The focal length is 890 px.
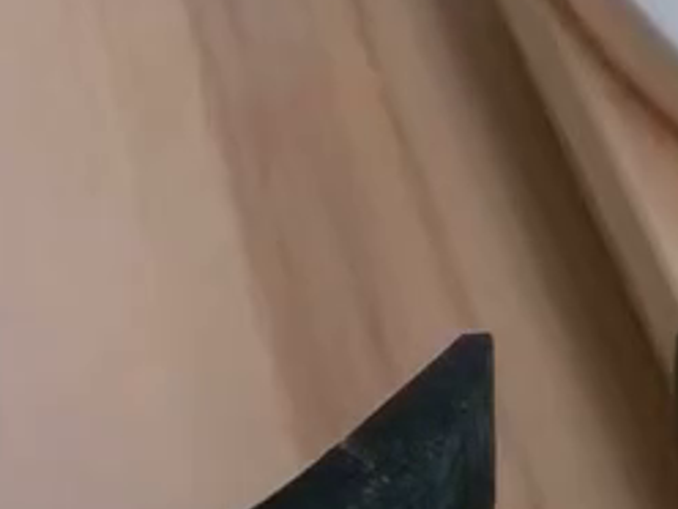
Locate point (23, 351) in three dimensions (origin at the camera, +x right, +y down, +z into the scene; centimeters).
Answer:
(-5.3, 1.6, 16.7)

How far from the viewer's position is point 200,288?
187 mm

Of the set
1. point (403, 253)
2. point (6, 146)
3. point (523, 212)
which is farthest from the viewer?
point (523, 212)

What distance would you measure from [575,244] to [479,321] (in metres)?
0.05

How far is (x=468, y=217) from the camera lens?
23.0 cm

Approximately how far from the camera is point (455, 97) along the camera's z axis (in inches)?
9.88

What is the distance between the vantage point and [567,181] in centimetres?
25.4

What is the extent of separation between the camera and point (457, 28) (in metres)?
0.27

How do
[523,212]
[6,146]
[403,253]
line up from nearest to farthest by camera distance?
[6,146] < [403,253] < [523,212]

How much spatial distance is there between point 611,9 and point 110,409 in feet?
0.43

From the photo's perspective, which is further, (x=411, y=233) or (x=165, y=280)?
(x=411, y=233)

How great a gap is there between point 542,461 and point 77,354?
10.3 cm

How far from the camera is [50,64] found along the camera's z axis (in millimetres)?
197

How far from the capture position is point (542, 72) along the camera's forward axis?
20.9cm

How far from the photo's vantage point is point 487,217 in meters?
0.23

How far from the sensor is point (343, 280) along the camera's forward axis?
20.3 centimetres

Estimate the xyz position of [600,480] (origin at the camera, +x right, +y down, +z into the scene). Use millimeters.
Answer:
(63, 54, 207)

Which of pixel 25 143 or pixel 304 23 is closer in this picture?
pixel 25 143

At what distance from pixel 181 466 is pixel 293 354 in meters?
0.03

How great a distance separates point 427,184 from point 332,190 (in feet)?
0.09

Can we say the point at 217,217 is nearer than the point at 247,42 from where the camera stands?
Yes

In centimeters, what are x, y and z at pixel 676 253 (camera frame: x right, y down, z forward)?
(7.6, 0.0, 19.0)

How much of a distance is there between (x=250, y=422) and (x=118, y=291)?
35 mm
